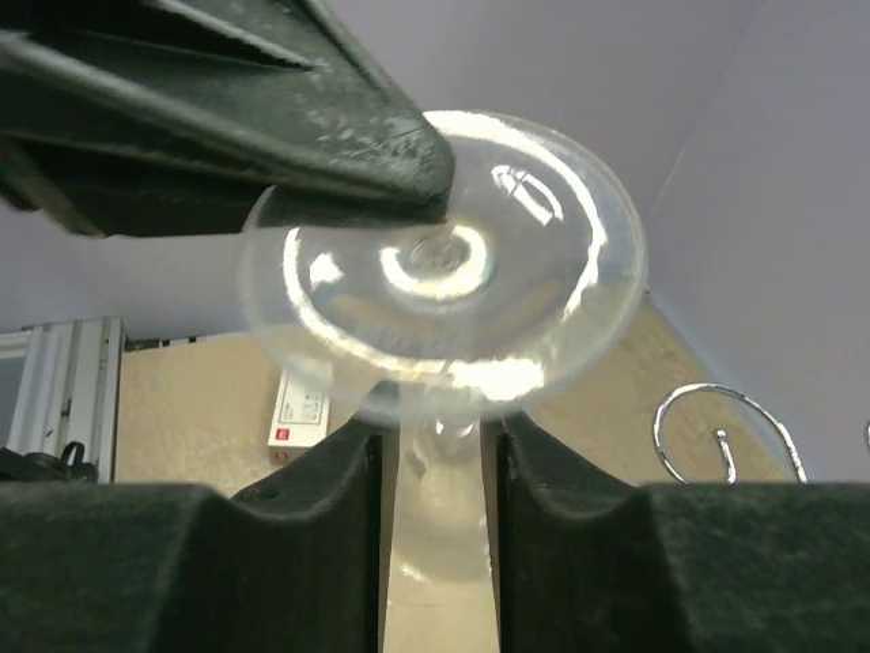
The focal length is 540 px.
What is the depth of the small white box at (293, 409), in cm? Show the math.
Real size ≈ 5.6 cm
Endpoints: (274, 406), (328, 417)
Apparent size = √((328 − 274)² + (417 − 406)²) = 55 px
Distance = focal length × real size / apparent size = 540 × 5.6 / 55 = 55.0 cm
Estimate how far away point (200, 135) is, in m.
0.089
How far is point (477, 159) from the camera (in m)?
0.102
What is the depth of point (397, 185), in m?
0.095
